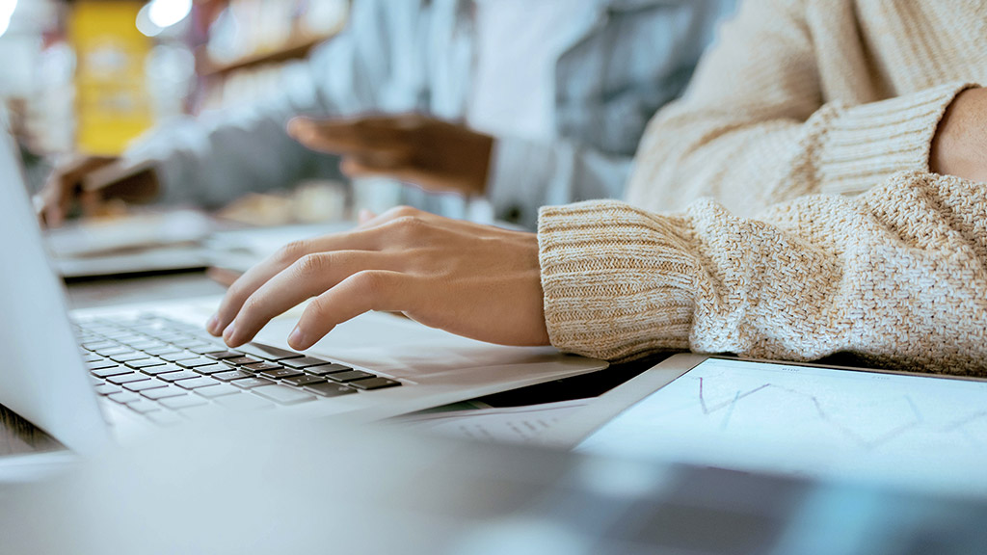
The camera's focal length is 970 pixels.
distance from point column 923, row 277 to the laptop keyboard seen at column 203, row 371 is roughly 34.2 cm
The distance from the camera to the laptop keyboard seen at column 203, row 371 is 46.1 cm.
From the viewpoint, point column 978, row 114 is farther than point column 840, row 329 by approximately 7.7 cm.
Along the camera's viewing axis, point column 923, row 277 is 45.7 cm out.
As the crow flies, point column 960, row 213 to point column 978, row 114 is 9.9 cm.
